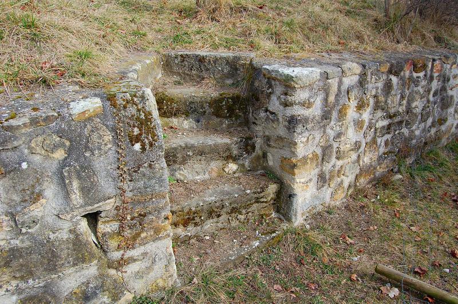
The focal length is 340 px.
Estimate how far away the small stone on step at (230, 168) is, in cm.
299.4
